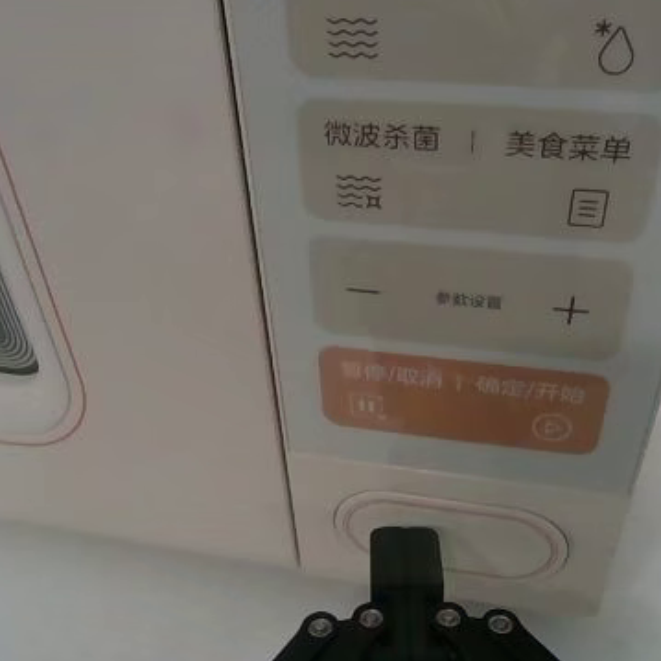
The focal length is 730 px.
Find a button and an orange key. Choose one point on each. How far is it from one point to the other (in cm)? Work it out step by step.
Button: at (507, 542), depth: about 17.7 cm
Orange key: at (461, 400), depth: about 15.2 cm
Offset across the image: about 4.1 cm
Depth offset = 17.7 - 15.2 = 2.5 cm
Straight-line distance = sqrt(offset across the image^2 + depth offset^2) = sqrt(4.1^2 + 2.5^2) = 4.8 cm
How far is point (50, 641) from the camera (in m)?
0.21
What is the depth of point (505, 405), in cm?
15.1
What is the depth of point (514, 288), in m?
0.13
